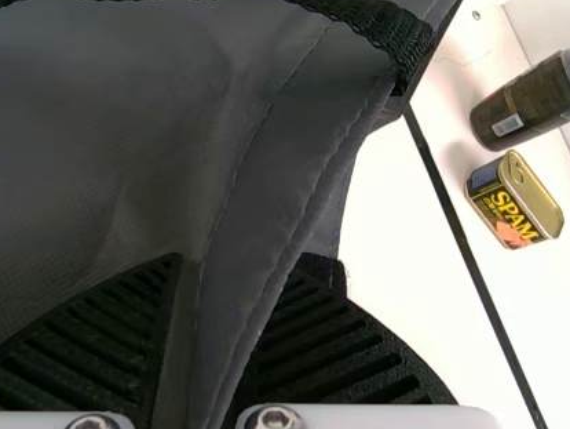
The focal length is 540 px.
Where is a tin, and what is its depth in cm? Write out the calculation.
Pixel: (507, 195)
Endpoints: (485, 165), (541, 240)
Span in pixels = √((541 − 485)² + (240 − 165)²) = 94 px
Actual span ≈ 9.4 cm
Depth = focal length × actual span ÷ span in pixels = 540 × 9.4 ÷ 94 = 54.0 cm
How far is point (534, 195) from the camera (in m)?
0.539
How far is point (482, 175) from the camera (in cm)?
54.4
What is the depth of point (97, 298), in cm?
10.6
